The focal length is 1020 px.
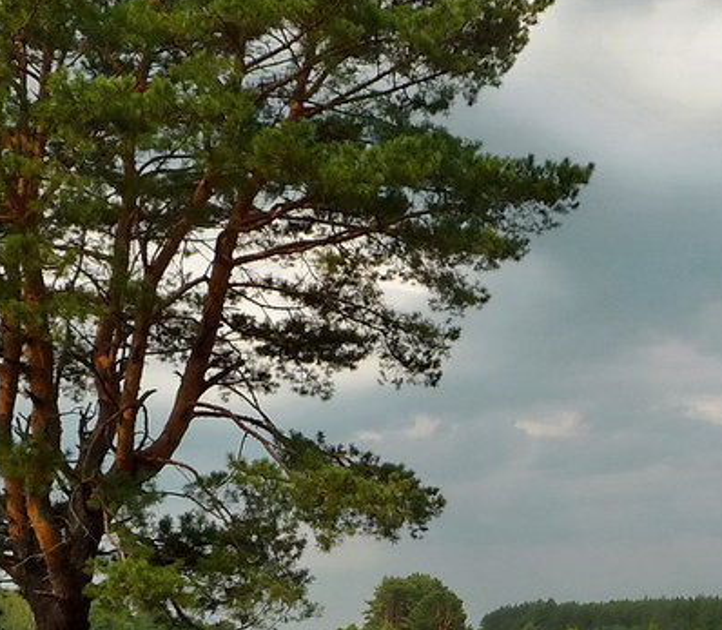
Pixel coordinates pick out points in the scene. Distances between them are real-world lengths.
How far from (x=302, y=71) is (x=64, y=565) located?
28.5ft

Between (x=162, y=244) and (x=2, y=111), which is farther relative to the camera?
(x=162, y=244)

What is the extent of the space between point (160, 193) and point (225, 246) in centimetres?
142

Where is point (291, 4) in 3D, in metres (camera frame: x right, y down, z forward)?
(-0.98, -4.24, 15.05)

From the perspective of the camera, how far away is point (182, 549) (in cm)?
1659

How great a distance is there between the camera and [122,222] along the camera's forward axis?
1638 centimetres

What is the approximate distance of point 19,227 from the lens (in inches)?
614

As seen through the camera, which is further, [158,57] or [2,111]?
[158,57]

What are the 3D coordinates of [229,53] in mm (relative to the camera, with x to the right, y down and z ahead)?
(-2072, -4015, 16858)

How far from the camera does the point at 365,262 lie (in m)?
17.6

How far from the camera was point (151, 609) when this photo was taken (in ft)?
47.8

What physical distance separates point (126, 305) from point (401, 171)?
454cm

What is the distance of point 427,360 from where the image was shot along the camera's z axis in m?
18.5

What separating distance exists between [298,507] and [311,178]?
193 inches

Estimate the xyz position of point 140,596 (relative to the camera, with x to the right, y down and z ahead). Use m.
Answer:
(-3.05, 3.88, 13.64)

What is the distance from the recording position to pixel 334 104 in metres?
17.7

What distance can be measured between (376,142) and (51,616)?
8993mm

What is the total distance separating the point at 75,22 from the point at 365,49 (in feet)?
14.7

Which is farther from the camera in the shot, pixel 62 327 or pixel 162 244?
pixel 162 244

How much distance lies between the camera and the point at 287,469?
16.0 meters

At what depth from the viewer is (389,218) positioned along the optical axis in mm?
16643
